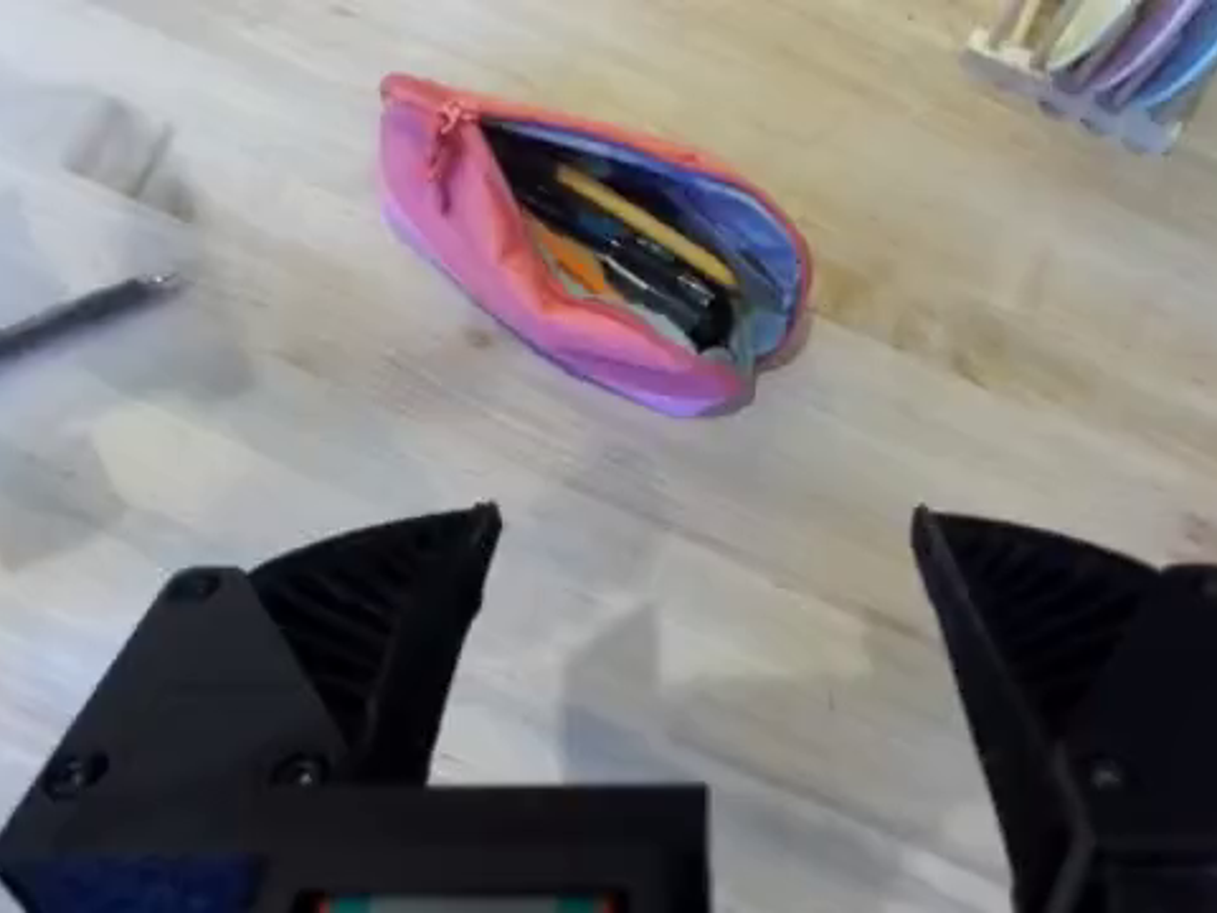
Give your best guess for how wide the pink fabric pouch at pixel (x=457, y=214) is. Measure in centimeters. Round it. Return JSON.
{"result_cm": 10}
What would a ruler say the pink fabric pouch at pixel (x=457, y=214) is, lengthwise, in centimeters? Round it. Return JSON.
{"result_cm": 22}
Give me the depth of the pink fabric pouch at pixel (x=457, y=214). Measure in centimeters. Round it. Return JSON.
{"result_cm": 43}
